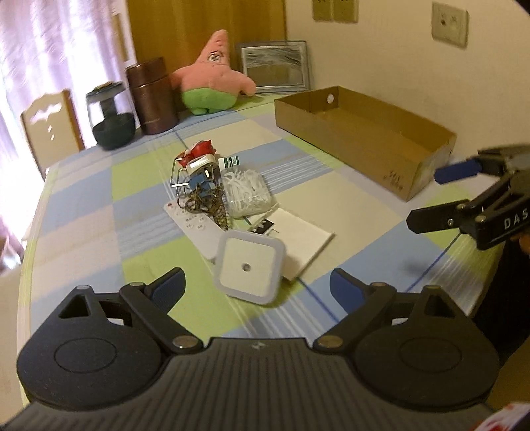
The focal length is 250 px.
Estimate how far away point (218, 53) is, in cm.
57.6
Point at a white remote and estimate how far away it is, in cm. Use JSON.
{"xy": [194, 227], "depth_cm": 30.1}
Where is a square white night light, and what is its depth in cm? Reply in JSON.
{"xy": [249, 268], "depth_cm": 22.5}
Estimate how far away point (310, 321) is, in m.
0.216
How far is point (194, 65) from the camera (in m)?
0.567
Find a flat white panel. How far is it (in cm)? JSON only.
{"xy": [298, 235], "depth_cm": 29.6}
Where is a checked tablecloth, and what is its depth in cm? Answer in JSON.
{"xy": [83, 232], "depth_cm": 32.7}
